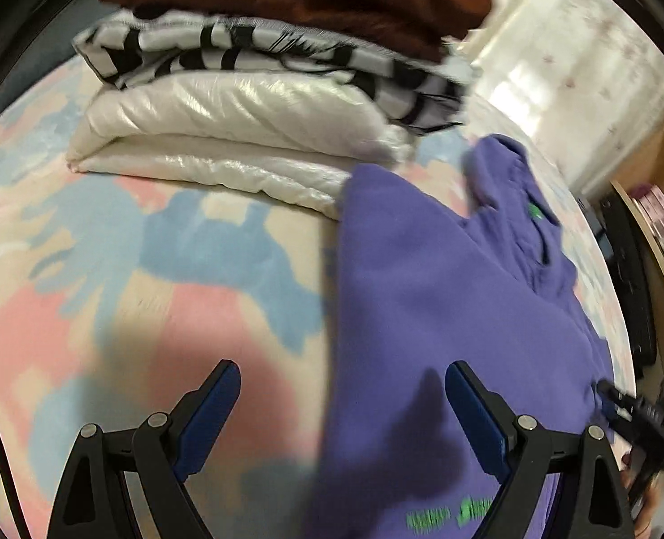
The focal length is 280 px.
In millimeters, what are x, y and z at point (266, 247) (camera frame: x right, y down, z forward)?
(-41, -14, 170)

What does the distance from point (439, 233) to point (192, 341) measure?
162 millimetres

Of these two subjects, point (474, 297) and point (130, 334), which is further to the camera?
point (474, 297)

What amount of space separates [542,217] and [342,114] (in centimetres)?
41.4

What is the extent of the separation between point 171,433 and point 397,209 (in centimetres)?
16.2

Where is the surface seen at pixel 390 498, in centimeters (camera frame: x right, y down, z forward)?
(2.7, 10.5, 9.3)

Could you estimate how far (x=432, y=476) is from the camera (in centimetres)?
10.2

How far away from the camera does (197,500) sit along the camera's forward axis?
80mm

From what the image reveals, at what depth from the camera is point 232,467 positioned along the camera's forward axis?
97mm

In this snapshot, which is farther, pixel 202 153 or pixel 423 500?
pixel 202 153

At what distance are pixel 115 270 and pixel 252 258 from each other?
0.09 metres

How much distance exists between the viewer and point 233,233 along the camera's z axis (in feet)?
0.55

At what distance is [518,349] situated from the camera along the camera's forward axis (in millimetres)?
174

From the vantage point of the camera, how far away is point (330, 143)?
0.16 metres

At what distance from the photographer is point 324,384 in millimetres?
137

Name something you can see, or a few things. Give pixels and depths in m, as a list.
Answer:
- pastel patterned bedspread (117,277): 0.123 m

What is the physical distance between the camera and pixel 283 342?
142 millimetres

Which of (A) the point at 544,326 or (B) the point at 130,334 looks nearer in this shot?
(B) the point at 130,334
